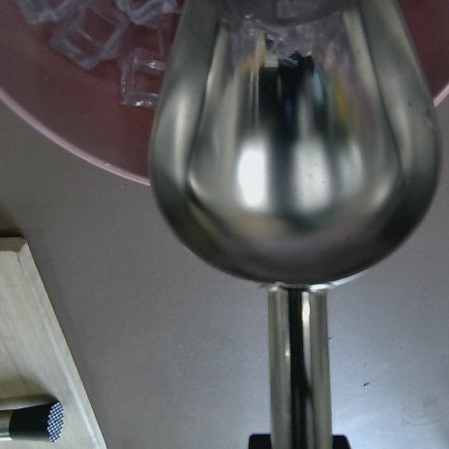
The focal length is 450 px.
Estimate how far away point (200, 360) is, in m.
0.406
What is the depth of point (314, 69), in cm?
12.2
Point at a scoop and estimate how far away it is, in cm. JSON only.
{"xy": [293, 165], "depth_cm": 11.8}
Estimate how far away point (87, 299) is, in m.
0.351
